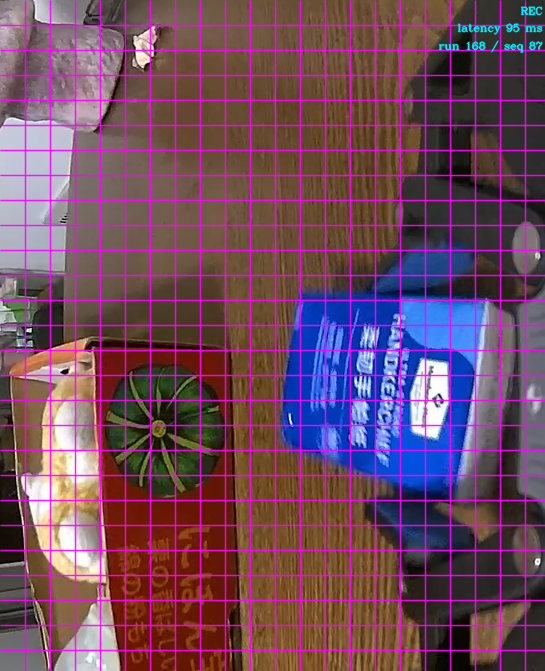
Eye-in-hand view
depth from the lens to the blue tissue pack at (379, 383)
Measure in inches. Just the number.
5.3
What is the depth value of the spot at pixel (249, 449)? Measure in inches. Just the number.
9.2
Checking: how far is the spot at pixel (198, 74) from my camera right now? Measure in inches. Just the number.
11.5
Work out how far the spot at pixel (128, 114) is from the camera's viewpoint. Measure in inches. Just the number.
15.1
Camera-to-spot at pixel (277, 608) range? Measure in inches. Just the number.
8.4
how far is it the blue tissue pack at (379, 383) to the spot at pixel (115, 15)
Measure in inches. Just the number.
20.1
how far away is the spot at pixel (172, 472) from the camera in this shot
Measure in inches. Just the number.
8.7
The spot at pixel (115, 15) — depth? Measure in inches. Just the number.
17.6
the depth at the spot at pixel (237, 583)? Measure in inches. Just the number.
9.3
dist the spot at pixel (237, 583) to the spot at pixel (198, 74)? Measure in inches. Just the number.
11.7
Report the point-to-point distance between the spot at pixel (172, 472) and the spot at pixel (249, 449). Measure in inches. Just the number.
1.5
